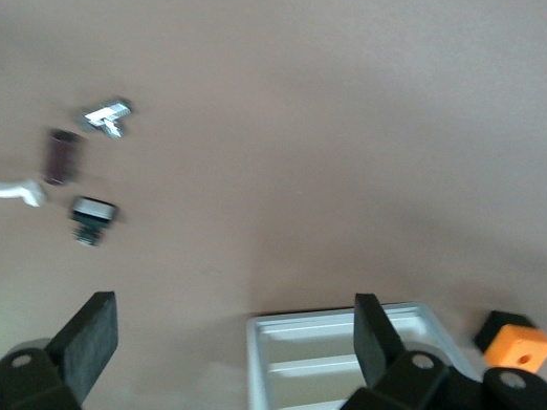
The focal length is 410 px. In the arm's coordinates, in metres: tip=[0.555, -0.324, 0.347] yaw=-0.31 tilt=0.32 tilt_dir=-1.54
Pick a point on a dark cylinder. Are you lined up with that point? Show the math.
Dark cylinder: at (60, 155)
Spot straight below the gripper: (219, 104)
Gap right in the image ≈ -0.190 m
Gap up in the image ≈ -0.047 m
Image right, in the arm's axes = (cos(yaw), sin(yaw)) = (cos(-0.31), sin(-0.31)) = (0.952, -0.305)
Image up, in the arm's axes = (-sin(yaw), cos(yaw)) = (0.305, 0.952)
Move = gap right × image right + gap up × image up = -0.190 × (0.952, -0.305) + (-0.047) × (0.305, 0.952) = (-0.195, 0.013) m
Goal = tip + move = (0.555, -0.324) + (-0.195, 0.013) = (0.360, -0.311) m
Distance to move = √((-0.195)² + 0.013²) = 0.195 m
Lined up (within 0.02 m)? 0.195 ≥ 0.02, so no
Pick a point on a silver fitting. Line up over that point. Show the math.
Silver fitting: at (108, 114)
Spot straight below the gripper: (219, 104)
Gap right in the image ≈ -0.127 m
Gap up in the image ≈ -0.001 m
Image right, in the arm's axes = (cos(yaw), sin(yaw)) = (cos(-0.31), sin(-0.31)) = (0.952, -0.305)
Image up, in the arm's axes = (-sin(yaw), cos(yaw)) = (0.305, 0.952)
Move = gap right × image right + gap up × image up = -0.127 × (0.952, -0.305) + (-0.001) × (0.305, 0.952) = (-0.121, 0.038) m
Goal = tip + move = (0.555, -0.324) + (-0.121, 0.038) = (0.434, -0.286) m
Distance to move = √((-0.121)² + 0.038²) = 0.127 m
Lined up before the move (within 0.02 m)? 0.127 ≥ 0.02, so no
